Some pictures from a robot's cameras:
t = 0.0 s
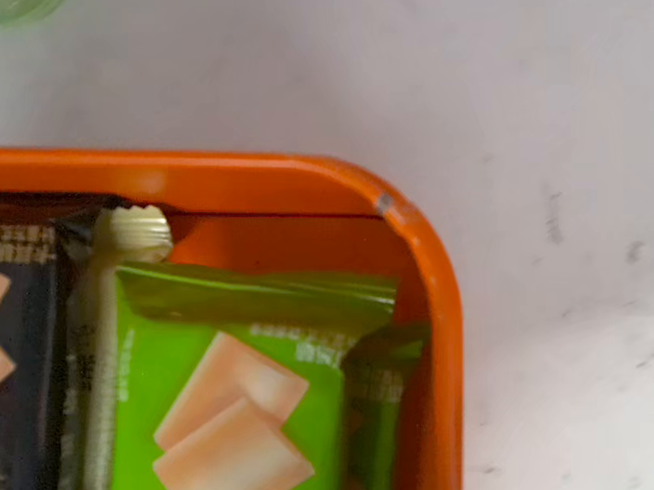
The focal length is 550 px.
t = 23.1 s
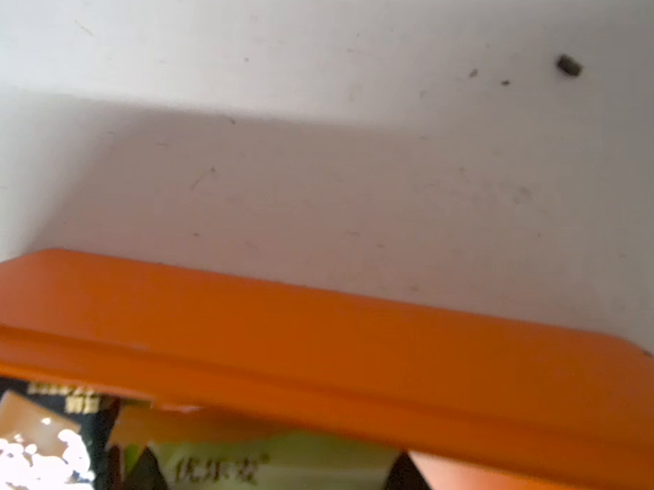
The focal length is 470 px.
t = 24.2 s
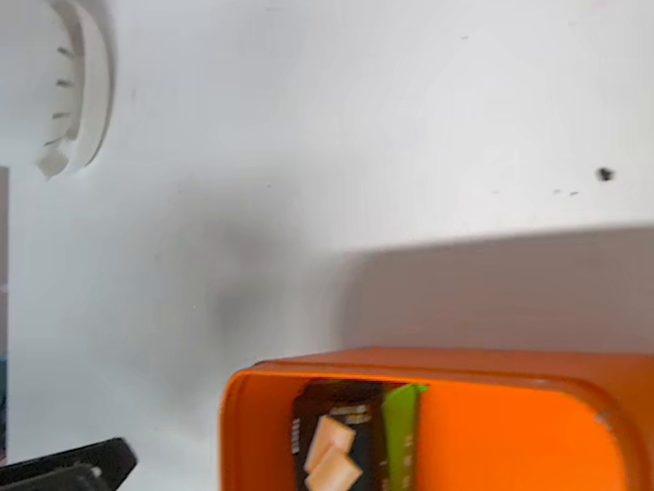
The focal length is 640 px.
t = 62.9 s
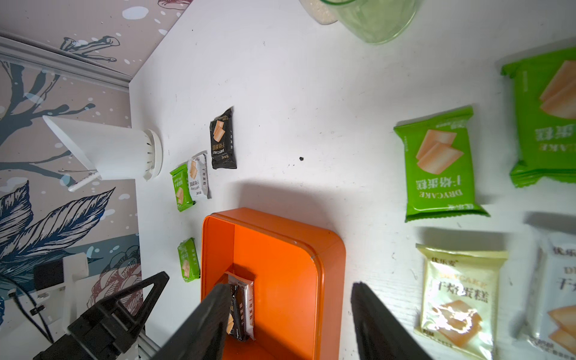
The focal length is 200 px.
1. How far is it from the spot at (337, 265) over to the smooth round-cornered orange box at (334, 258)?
0.9 cm
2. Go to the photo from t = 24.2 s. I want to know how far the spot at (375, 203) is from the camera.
29.4 cm
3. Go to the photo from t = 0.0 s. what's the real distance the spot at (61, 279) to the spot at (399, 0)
15.1 cm
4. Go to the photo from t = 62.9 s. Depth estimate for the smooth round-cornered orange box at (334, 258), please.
19.4 cm
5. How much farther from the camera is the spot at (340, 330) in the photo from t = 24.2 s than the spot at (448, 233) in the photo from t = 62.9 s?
14.4 cm
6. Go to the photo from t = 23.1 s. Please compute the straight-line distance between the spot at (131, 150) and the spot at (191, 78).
2.4 cm
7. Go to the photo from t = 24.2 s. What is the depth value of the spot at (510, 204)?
23.6 cm
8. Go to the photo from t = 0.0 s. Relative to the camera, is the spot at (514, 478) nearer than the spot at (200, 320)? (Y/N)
N
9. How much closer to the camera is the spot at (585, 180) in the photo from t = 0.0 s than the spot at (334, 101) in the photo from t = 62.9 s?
2.9 cm
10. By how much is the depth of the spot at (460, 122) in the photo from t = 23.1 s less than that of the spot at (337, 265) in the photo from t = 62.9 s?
8.3 cm
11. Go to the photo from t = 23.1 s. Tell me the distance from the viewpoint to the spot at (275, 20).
11.1 cm
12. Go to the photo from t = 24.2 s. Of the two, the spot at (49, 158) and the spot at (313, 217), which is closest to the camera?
the spot at (313, 217)
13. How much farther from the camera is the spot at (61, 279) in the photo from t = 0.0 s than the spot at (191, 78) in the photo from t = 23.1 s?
2.3 cm
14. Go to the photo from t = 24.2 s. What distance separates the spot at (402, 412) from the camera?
26.4 cm
